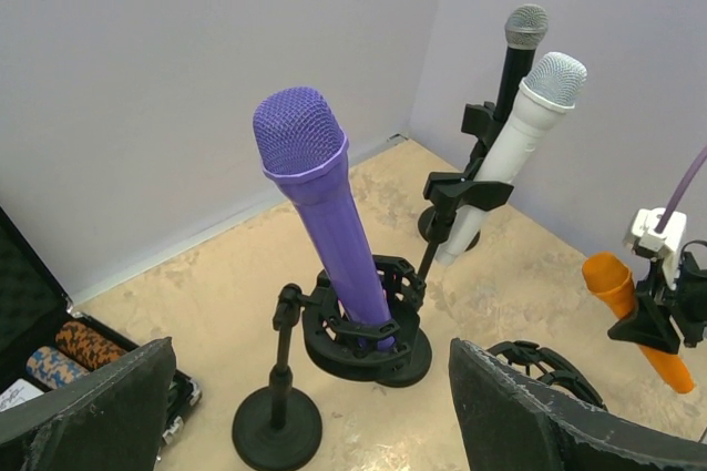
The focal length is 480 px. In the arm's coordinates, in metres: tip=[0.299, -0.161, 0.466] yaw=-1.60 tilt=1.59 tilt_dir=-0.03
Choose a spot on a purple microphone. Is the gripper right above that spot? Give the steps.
Purple microphone: pixel (300, 137)
Where the gripper would land: below the picture
Offset right in the picture ≈ -0.009 m
Offset up in the picture ≈ 0.129 m
Picture right, in the arm's axes = (cos(yaw), sin(yaw)) = (cos(-1.60), sin(-1.60)) = (-0.029, -1.000)
Picture up, in the arm's axes = (-sin(yaw), cos(yaw)) = (1.000, -0.029)
Move = offset right × picture right + offset up × picture up = -0.009 × (-0.029, -1.000) + 0.129 × (1.000, -0.029) = (0.129, 0.005) m
Target = tip + move = (0.299, -0.161) + (0.129, 0.005) = (0.428, -0.156) m
Distance to move = √(0.129² + 0.005²) = 0.129 m
Lined up (within 0.02 m)? 0.129 ≥ 0.02, so no
